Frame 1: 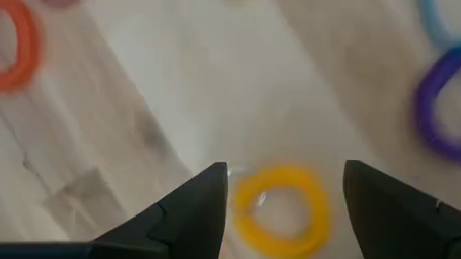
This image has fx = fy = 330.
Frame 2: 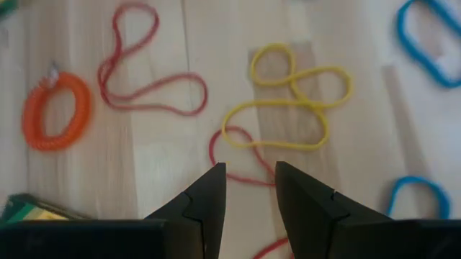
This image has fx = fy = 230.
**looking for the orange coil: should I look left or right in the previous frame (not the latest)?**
left

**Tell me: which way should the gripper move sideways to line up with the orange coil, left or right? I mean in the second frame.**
left

